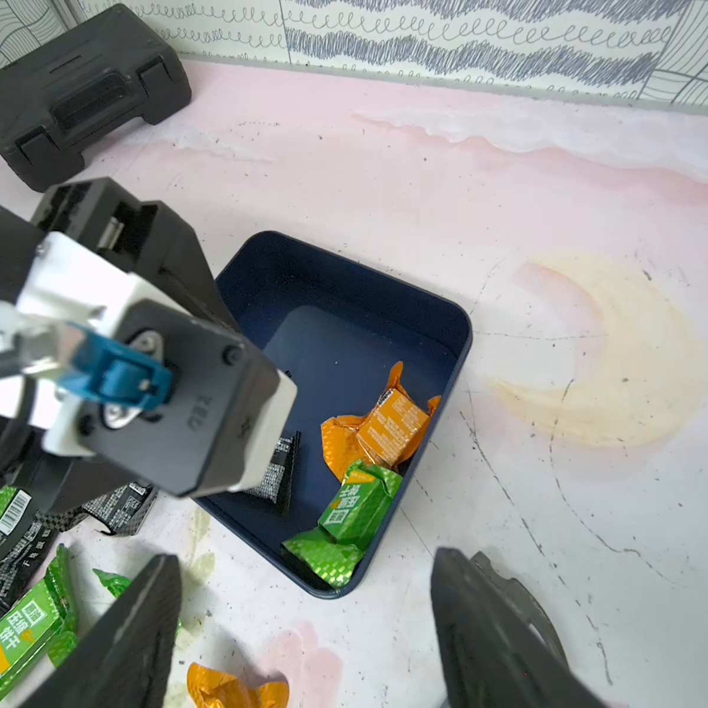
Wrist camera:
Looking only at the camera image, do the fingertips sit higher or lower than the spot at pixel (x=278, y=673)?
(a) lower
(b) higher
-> (b)
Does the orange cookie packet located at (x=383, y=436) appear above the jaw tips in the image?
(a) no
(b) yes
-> (b)
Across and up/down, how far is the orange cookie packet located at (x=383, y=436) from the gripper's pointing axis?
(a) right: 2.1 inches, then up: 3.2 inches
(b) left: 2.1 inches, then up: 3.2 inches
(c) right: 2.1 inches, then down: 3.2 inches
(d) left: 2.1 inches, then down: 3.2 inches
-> (c)
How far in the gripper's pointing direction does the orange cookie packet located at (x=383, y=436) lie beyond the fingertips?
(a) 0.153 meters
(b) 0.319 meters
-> (a)
